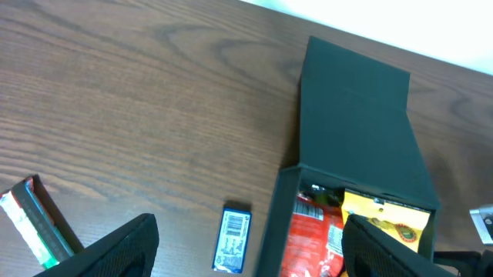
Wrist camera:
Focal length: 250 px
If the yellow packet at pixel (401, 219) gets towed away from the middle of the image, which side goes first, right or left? Right.
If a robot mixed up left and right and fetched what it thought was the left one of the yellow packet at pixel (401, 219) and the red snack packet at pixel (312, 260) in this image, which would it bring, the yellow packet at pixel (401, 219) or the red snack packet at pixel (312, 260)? The yellow packet.
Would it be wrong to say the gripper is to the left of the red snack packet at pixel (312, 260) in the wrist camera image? No.
